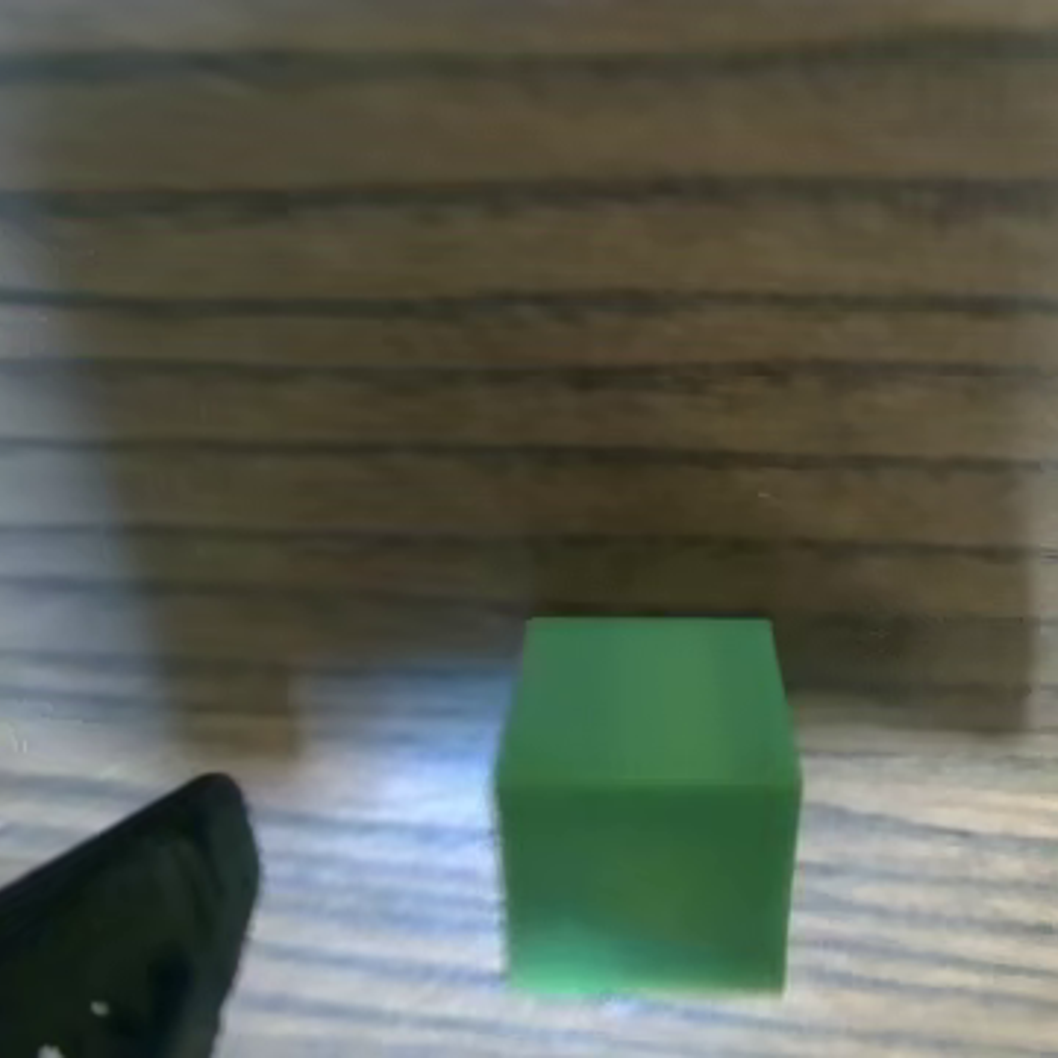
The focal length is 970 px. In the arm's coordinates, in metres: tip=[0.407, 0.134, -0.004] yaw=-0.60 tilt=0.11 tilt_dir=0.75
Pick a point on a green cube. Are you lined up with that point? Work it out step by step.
Green cube: at (642, 800)
Where the gripper would land: (662, 834)
Gap right in the image: about -0.003 m
Gap up in the image: about 0.015 m
Image right, in the arm's axes = (cos(yaw), sin(yaw)) = (cos(-0.60), sin(-0.60)) = (0.825, -0.565)
Image up, in the arm's axes = (-sin(yaw), cos(yaw)) = (0.565, 0.825)
Move = gap right * image right + gap up * image up = -0.003 * (0.825, -0.565) + 0.015 * (0.565, 0.825) = (0.006, 0.014) m
Goal = tip + move = (0.407, 0.134) + (0.006, 0.014) = (0.413, 0.148) m
Length of the move = sqrt(0.006^2 + 0.014^2) = 0.015 m
Lined up (within 0.02 m)? 0.015 < 0.02, so yes
